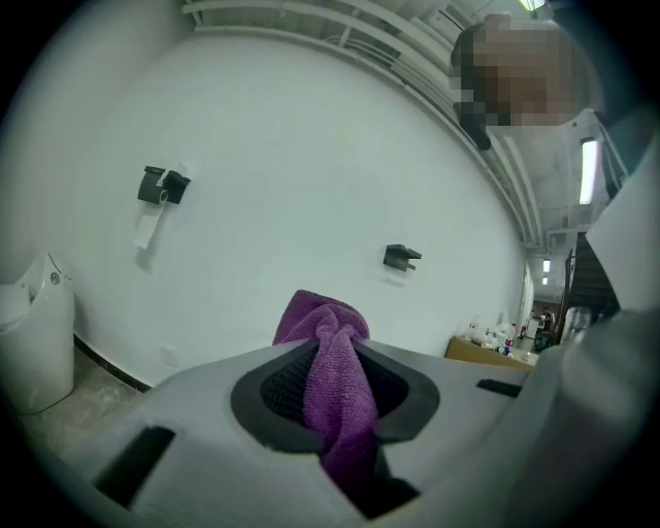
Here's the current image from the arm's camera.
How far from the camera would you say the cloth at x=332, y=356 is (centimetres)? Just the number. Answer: 8.9
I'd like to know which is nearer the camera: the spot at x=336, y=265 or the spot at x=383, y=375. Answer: spot at x=383, y=375
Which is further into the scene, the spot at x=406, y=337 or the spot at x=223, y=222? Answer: spot at x=406, y=337
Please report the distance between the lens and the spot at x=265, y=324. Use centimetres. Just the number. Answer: 58.9
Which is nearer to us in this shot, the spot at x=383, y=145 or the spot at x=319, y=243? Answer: spot at x=319, y=243
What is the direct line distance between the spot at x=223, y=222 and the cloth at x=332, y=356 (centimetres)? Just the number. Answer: 64.3
